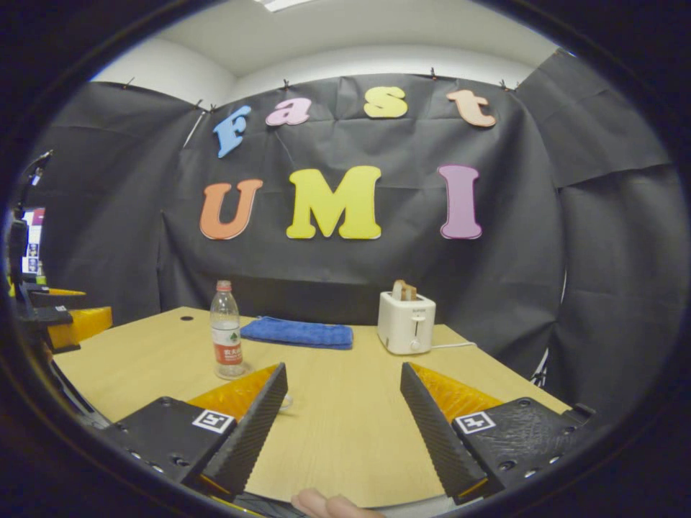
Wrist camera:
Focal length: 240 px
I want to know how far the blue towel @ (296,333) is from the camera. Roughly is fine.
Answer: I'd say 69 centimeters.
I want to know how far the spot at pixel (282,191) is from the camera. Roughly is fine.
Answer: I'd say 98 centimeters.
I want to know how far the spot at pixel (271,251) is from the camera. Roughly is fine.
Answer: I'd say 96 centimeters.
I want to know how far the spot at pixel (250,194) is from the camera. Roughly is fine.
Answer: I'd say 101 centimeters.
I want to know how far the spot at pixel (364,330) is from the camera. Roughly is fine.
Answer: I'd say 83 centimeters.
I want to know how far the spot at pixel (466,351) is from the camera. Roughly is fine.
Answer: I'd say 60 centimeters.
